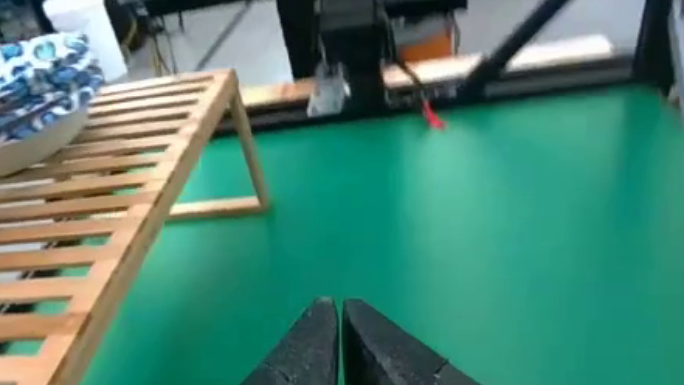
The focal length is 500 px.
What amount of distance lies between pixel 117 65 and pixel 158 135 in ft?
11.86

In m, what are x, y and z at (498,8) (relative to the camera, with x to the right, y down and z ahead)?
(0.915, -1.082, 3.162)

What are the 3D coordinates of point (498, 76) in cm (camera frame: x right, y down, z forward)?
(21.7, -16.1, 74.5)

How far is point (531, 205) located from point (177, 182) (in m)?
0.35

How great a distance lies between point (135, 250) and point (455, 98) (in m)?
0.54

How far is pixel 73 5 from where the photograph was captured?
334.2 cm

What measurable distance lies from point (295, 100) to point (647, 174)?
0.47m

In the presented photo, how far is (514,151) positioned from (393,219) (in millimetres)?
179

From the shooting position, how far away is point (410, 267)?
1.549 ft

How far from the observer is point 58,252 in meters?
0.28

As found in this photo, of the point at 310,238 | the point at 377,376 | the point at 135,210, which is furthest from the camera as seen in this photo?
the point at 310,238

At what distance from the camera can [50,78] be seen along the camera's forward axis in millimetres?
358

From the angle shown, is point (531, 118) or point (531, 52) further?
point (531, 52)

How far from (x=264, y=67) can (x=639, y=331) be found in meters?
3.01

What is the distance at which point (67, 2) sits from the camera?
3.42 meters

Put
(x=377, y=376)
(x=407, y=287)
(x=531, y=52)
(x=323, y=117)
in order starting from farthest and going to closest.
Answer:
(x=531, y=52), (x=323, y=117), (x=407, y=287), (x=377, y=376)

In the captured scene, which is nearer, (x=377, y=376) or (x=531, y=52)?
(x=377, y=376)

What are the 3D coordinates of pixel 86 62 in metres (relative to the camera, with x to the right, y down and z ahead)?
(-0.207, -0.105, 0.393)

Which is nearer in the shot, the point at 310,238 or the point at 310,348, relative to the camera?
the point at 310,348

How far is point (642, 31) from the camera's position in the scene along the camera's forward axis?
67.7 cm

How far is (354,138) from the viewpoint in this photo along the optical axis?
0.69 metres

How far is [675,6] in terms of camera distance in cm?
64.0

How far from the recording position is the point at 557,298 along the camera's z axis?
42.0cm
